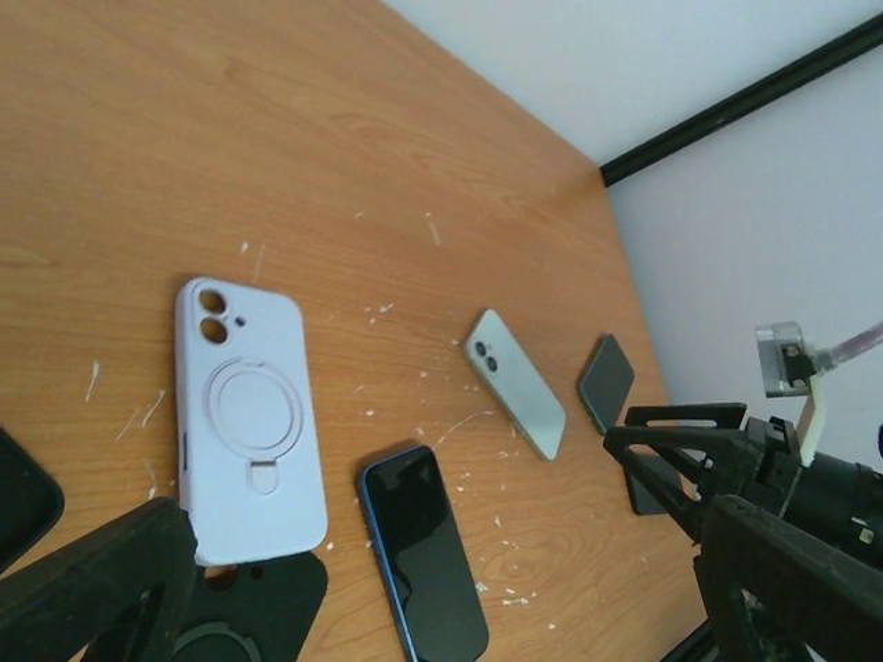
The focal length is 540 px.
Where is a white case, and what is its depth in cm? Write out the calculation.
Pixel: (250, 469)
Edge pixels: (225, 281), (260, 559)
Size in the image = √((260 − 225)² + (559 − 281)²) = 280 px
Physical size ≈ 14.9 cm
Depth = focal length × physical size / size in the image = 540 × 14.9 / 280 = 28.7 cm
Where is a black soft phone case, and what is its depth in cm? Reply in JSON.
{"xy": [32, 499], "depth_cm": 21.7}
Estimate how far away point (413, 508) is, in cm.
35.8
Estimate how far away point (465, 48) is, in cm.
65.7
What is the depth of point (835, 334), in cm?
71.6
